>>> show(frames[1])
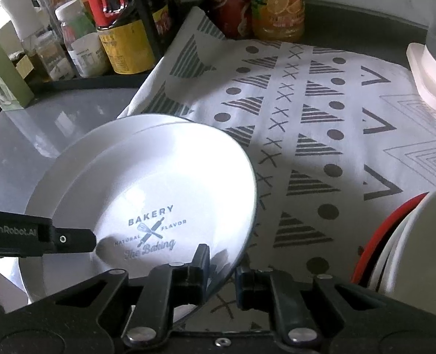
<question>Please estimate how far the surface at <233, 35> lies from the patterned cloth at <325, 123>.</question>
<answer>23.8 centimetres</answer>
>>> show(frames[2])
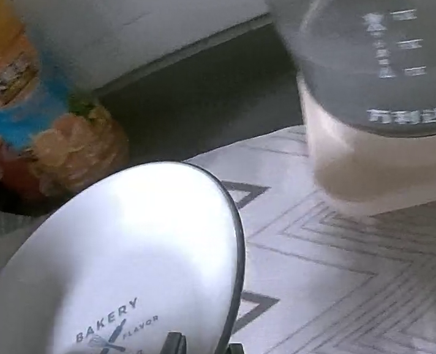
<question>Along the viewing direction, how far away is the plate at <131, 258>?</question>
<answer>20.3 centimetres</answer>
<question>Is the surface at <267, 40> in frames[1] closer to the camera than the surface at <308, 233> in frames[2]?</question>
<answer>No</answer>
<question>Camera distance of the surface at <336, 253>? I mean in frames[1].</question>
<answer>20.2 centimetres</answer>
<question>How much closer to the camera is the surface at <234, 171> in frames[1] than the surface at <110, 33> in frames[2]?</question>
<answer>23.0 centimetres</answer>
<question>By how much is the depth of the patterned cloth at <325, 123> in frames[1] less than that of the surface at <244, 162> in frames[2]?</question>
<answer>7.8 centimetres</answer>
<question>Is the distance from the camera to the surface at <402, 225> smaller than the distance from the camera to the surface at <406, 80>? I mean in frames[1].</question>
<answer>Yes</answer>
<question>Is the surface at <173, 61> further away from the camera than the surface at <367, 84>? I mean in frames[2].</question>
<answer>Yes</answer>
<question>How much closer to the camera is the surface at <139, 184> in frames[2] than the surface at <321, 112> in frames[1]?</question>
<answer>7.8 centimetres</answer>
